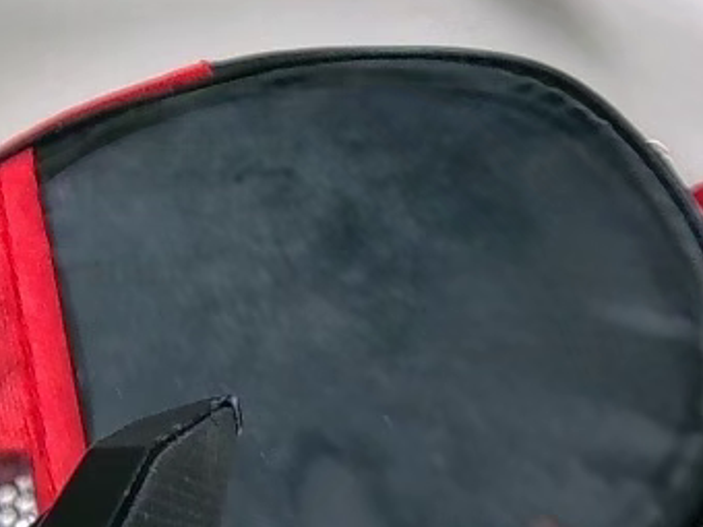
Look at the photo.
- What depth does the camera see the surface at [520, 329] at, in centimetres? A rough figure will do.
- 20 centimetres
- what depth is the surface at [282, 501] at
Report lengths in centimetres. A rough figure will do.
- 17 centimetres
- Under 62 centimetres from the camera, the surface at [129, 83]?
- Yes
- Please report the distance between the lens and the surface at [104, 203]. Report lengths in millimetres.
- 220 millimetres
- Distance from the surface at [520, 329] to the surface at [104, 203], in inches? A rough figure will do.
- 4 inches
